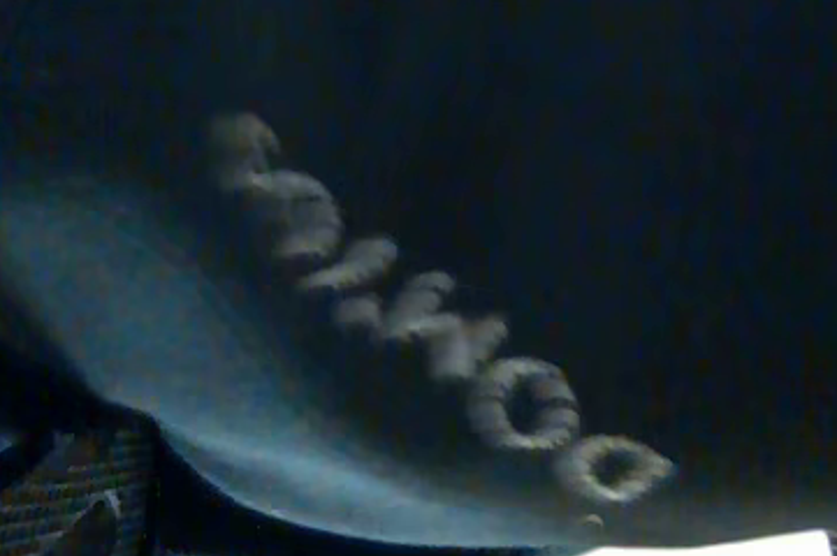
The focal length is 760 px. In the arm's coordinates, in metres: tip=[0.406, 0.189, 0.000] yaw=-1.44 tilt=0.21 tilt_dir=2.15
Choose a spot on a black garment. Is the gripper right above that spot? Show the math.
Black garment: pixel (743, 52)
Spot straight below the gripper: (485, 455)
Error right in the picture ≈ 0.023 m
Error up in the picture ≈ 0.053 m
Picture right, in the arm's axes = (cos(yaw), sin(yaw)) = (cos(-1.44), sin(-1.44)) = (0.130, -0.991)
Picture up, in the arm's axes = (-sin(yaw), cos(yaw)) = (0.991, 0.130)
Move = error right · picture right + error up · picture up = 0.023 · (0.130, -0.991) + 0.053 · (0.991, 0.130) = (0.056, -0.016) m
New position = tip + move = (0.406, 0.189) + (0.056, -0.016) = (0.462, 0.173) m
Length of the move = √(0.056² + (-0.016)²) = 0.058 m
Lined up (within 0.02 m)? 0.058 ≥ 0.02, so no
